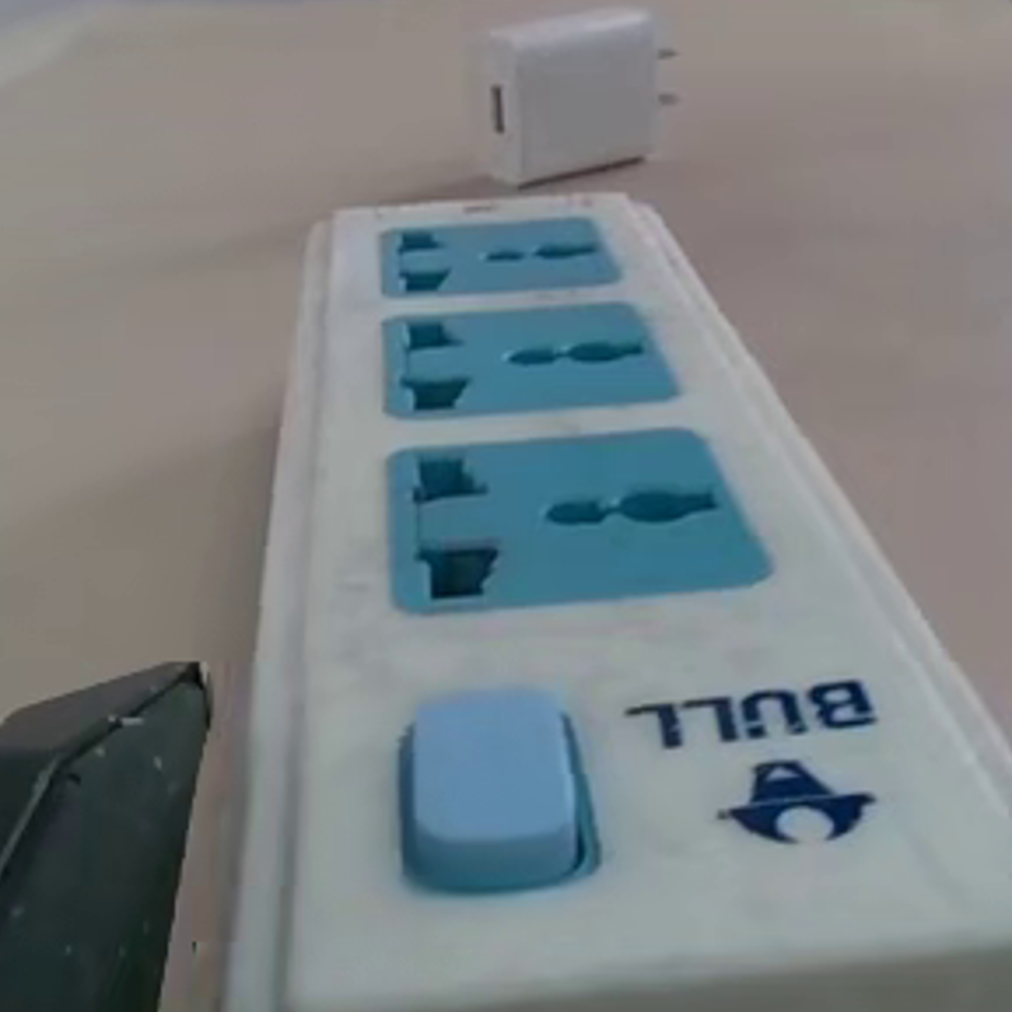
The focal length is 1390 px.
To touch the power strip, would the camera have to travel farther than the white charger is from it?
No
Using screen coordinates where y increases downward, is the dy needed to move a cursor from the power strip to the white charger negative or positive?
Negative
